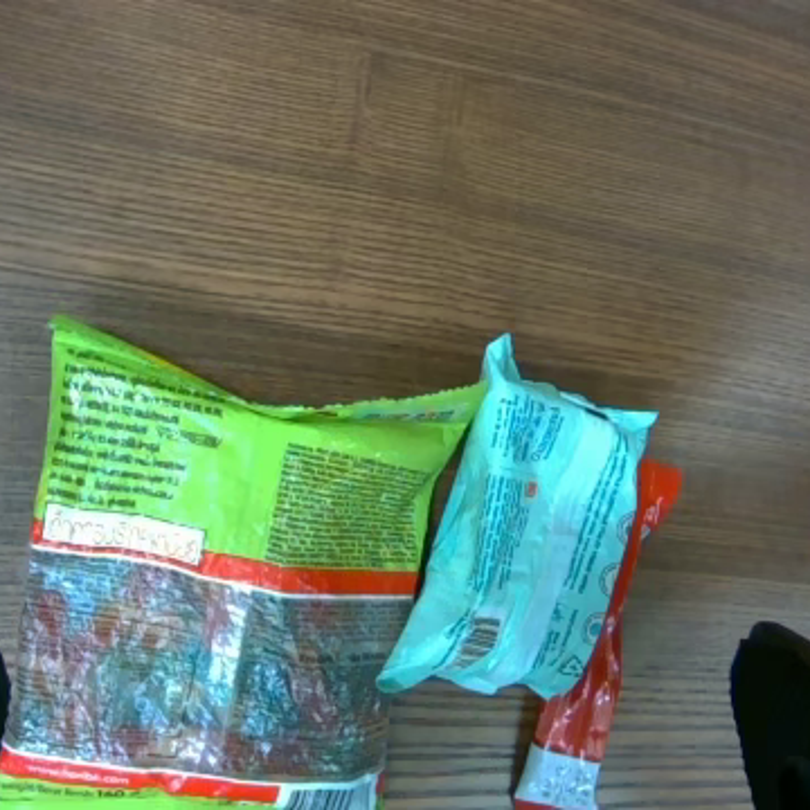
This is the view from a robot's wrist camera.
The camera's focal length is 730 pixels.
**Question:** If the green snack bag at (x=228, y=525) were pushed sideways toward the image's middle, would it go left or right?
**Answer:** Right.

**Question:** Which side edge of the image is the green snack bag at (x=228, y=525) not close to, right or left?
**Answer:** Right.

